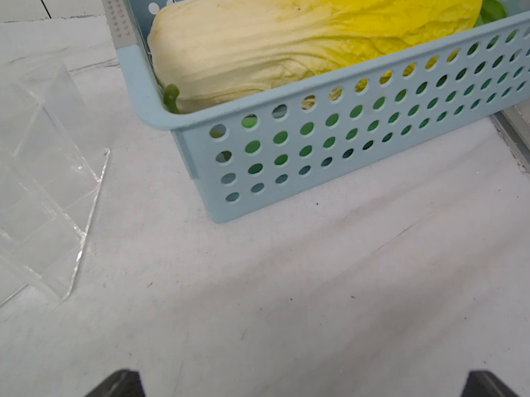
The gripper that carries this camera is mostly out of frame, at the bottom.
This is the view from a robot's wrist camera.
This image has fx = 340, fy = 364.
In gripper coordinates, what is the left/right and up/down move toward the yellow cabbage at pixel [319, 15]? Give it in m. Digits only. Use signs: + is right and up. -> [0.009, 0.088]
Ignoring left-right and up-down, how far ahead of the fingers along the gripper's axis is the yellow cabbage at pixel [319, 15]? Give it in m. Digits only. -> 0.166
